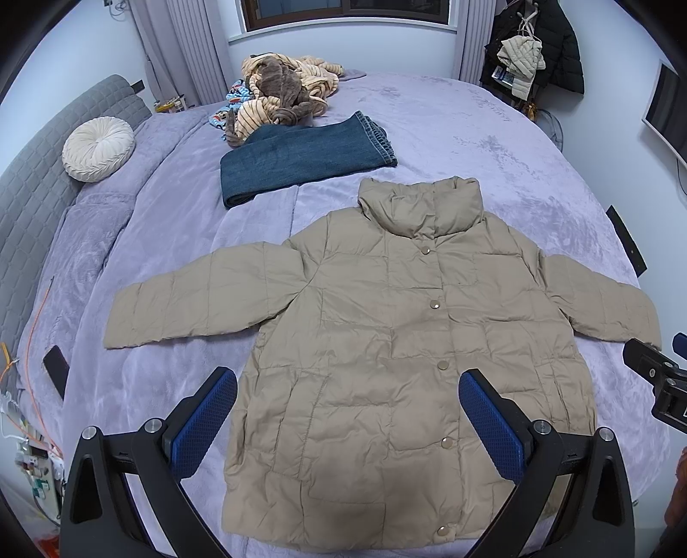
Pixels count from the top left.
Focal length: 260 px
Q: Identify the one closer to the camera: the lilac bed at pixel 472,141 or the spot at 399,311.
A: That's the spot at 399,311.
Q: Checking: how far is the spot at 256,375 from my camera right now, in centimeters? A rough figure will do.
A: Close to 34 cm.
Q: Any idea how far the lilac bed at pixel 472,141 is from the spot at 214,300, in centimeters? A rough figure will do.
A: Roughly 83 cm.
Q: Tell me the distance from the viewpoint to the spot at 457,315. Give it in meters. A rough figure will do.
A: Roughly 0.37 m from the viewpoint.
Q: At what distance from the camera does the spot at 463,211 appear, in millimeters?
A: Close to 423 mm.
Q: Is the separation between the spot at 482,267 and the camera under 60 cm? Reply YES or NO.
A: YES
